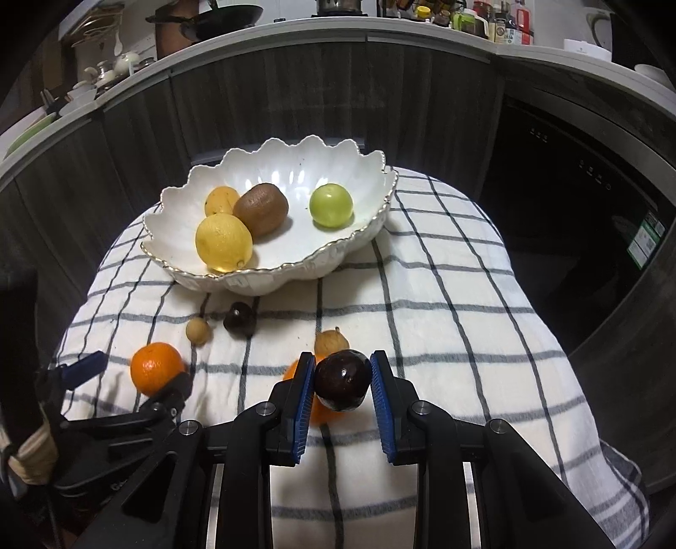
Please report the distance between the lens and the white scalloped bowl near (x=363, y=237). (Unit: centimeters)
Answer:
21.3cm.
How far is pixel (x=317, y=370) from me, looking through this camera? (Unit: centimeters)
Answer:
10.9cm.
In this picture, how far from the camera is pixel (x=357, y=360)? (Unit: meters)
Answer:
0.108m.
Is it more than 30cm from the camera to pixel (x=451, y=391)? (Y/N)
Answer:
N.
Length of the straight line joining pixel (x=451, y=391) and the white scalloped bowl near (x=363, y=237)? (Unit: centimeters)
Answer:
14.1cm.
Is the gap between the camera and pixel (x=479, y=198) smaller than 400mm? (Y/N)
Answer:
N.
